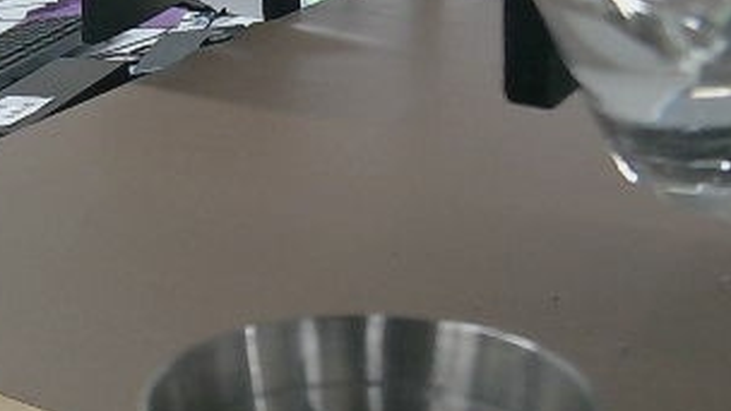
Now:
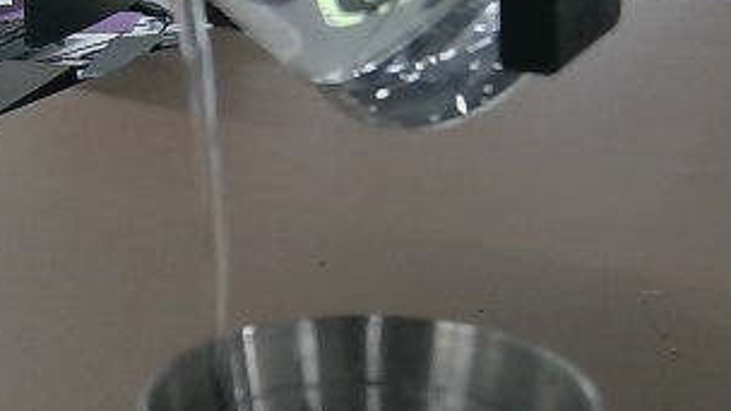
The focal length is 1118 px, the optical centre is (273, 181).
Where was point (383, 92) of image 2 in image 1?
moved
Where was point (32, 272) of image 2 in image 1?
[108, 265]
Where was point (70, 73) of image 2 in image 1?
[124, 69]
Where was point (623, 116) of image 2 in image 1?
hidden
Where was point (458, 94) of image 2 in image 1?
moved
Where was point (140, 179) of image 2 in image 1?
[206, 172]
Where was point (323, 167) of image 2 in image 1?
[386, 157]
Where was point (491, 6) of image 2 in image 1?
moved
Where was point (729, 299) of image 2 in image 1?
out of view
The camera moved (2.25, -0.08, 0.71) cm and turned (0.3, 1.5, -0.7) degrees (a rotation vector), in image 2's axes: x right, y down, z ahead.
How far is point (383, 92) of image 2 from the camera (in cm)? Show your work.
In image 1: it moved, so can't triangulate
Depth by eye ≈ 16.2 cm
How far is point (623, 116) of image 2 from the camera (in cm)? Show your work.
In image 1: hidden, so can't triangulate
Depth by eye ≈ 83.0 cm
